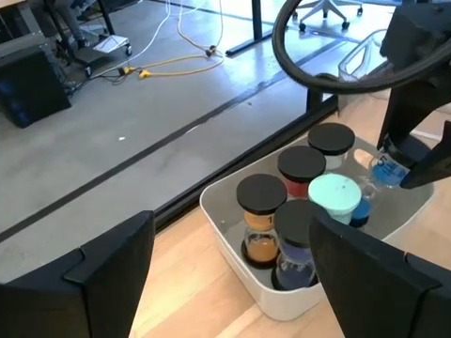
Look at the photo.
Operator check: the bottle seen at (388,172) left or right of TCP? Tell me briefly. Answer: Right, that's it.
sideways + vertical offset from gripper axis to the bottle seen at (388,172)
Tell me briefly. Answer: Move 15.9 centimetres right and 3.9 centimetres down.
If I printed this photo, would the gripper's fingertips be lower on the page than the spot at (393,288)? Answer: No.
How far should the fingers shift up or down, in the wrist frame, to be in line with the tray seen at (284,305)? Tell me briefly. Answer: Should be 13.7 centimetres down.
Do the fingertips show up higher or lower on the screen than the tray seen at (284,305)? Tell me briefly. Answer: The fingertips are higher in the image.
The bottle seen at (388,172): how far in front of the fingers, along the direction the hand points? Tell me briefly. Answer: 16.3 centimetres from the fingertips.
